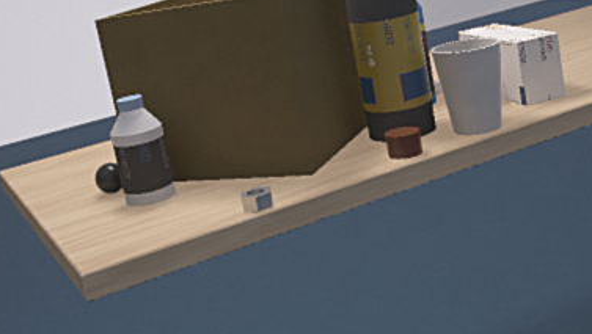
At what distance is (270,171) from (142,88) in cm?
19.7

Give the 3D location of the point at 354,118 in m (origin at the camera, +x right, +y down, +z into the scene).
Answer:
(0.077, -0.065, 1.163)

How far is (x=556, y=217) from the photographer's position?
265.7cm

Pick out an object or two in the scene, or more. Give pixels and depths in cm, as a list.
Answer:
- bottle (142, 154): 102.1 cm
- cylinder (404, 143): 102.1 cm
- nut (256, 199): 93.5 cm
- cup (471, 83): 104.3 cm

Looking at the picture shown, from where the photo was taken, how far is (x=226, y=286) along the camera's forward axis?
260.9 centimetres

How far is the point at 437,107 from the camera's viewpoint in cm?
123.9

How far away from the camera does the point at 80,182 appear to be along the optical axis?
1.200 m

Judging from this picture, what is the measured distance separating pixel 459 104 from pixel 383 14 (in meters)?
0.142

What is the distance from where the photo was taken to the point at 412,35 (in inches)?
42.35

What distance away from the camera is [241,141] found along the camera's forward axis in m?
1.056

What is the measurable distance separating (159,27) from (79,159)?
37.3cm

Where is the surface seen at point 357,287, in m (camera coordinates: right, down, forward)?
(0.167, 0.329, 2.435)

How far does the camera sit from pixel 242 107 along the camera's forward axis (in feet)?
3.410

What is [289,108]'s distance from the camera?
1015mm
